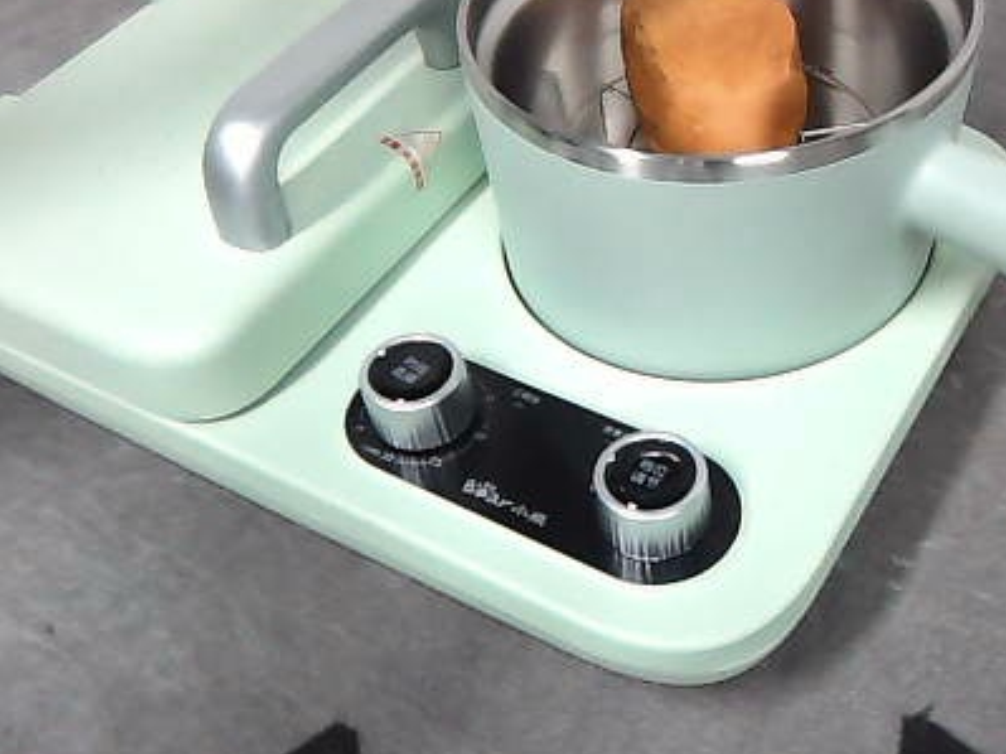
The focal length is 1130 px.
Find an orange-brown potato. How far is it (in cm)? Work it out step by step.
Position in the image: (717, 49)
Edges: (623, 57), (796, 42)
Apparent size = sqrt((796 - 623)^2 + (57 - 42)^2) = 174 px
True size ≈ 5.3 cm
Distance from the camera = focal length * true size / apparent size = 1130 * 5.3 / 174 = 34.4 cm
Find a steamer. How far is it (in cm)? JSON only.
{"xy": [717, 263], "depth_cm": 32.8}
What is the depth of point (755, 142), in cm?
34.4
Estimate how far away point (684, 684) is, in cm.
36.5
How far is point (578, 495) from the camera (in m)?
0.343
